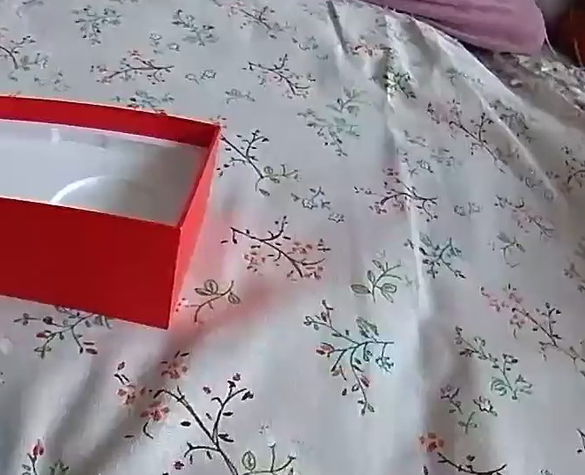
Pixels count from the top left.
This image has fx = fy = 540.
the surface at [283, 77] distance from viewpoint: 43.0 centimetres
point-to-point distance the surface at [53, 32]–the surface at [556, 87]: 54.0 centimetres
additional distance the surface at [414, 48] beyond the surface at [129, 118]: 23.6 centimetres
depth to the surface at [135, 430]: 18.6 centimetres
